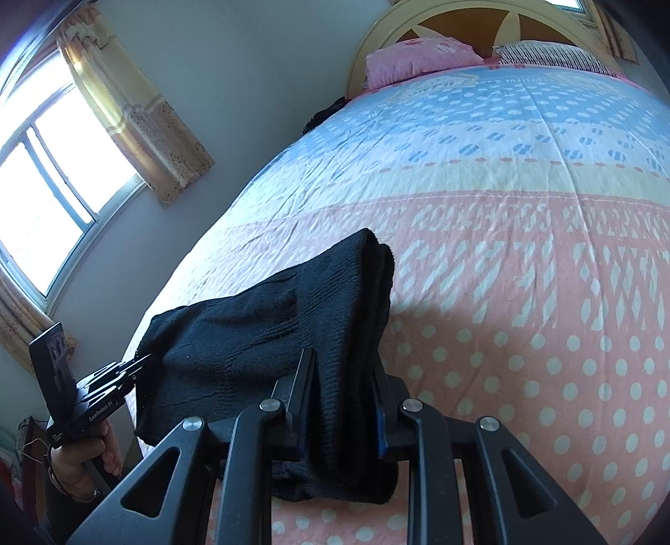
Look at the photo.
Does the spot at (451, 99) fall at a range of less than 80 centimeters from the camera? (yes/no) yes
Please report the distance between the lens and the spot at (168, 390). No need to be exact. 19 centimeters
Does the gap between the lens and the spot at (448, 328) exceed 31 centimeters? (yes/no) no
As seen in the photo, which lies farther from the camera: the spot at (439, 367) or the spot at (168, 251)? the spot at (168, 251)
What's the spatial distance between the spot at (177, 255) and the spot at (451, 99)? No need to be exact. 138 centimeters
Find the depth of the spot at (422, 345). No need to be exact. 15 centimeters
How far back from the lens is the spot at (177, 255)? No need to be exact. 119 centimeters
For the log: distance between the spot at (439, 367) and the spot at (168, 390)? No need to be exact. 23 centimeters
